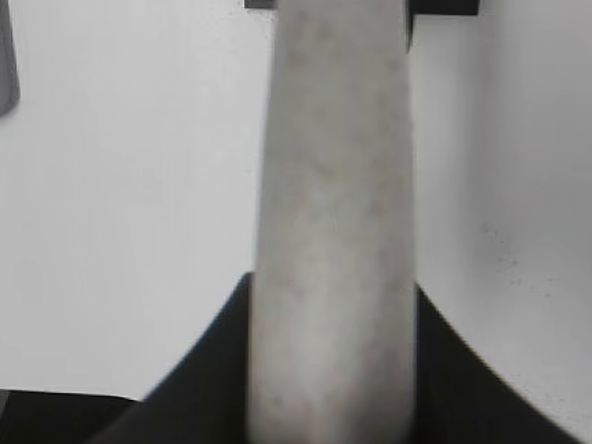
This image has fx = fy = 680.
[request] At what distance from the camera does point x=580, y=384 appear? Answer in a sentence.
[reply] The estimated depth of point x=580, y=384 from the camera is 10.9 in.
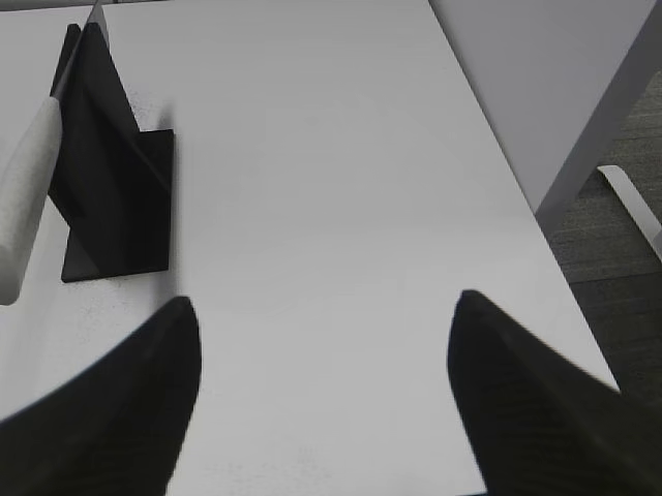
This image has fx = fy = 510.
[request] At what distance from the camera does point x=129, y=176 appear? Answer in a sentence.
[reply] The estimated depth of point x=129, y=176 from the camera is 16.3 in.
